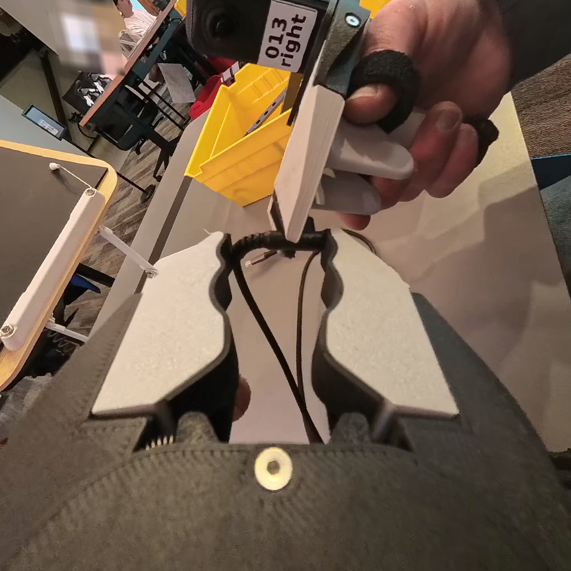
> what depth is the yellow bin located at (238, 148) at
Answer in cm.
That's 35.0 centimetres.
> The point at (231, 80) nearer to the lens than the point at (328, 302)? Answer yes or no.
No.
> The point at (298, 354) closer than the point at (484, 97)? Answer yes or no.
No.
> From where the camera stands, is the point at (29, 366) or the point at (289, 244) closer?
The closer one is the point at (289, 244).
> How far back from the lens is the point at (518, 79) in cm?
Roughly 18.4 centimetres.
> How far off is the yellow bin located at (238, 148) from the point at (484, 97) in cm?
Close to 25.2 centimetres.
